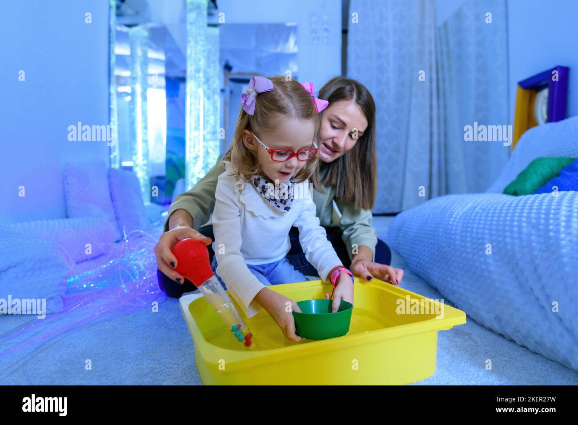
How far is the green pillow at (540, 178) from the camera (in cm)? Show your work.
Edge pixels: (503, 190), (577, 184)
Actual size ~ 25.0 cm
Apparent size = sqrt((577 - 503)**2 + (190 - 184)**2) = 74 px
Focal length ~ 410 px
Depth = focal length * actual size / apparent size = 410 * 25.0 / 74 = 138.5 cm
